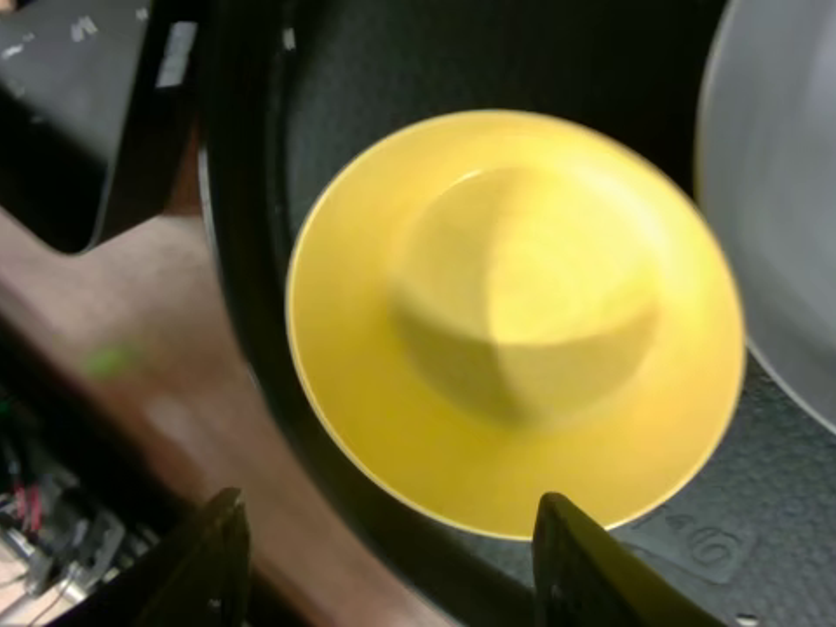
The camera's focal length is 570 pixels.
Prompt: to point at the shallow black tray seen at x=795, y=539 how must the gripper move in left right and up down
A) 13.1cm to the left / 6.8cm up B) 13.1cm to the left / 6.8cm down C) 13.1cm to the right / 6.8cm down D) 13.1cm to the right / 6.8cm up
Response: C)

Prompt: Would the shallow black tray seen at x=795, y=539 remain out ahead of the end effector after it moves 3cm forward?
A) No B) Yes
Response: B)

